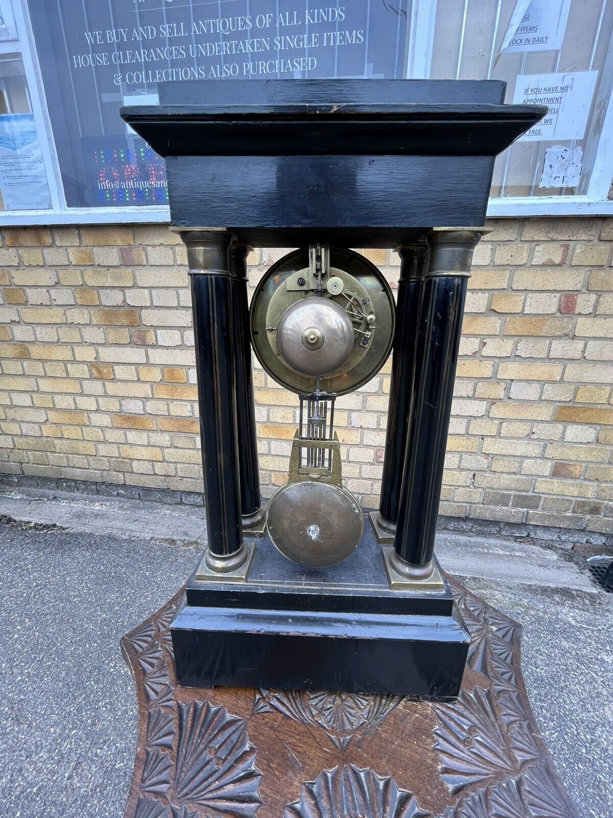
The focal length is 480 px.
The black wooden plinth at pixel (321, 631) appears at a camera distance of 15.5 inches.
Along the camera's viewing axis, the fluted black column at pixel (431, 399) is 14.3 inches out.
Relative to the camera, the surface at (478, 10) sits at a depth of 20.8 inches.
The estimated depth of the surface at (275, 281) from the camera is 15.5 inches.
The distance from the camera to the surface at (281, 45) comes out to 22.1 inches.
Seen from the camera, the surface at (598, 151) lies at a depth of 21.3 inches.
